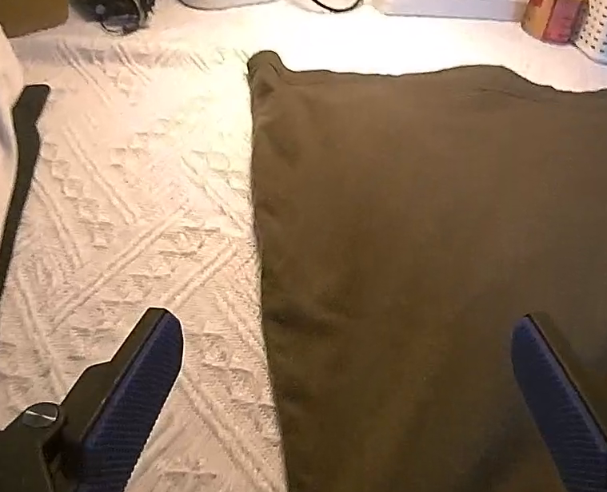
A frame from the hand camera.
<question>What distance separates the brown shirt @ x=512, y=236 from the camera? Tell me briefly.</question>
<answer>Close to 9.2 inches.</answer>
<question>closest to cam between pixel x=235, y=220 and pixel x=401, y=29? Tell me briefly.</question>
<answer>It's pixel x=235, y=220.</answer>
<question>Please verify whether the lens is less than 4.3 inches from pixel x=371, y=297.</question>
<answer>No.</answer>
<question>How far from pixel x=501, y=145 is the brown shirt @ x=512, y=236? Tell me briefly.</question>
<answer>Straight line: 3.0 inches.</answer>
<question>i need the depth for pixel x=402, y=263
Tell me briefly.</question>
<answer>I'd say 8.4 inches.</answer>
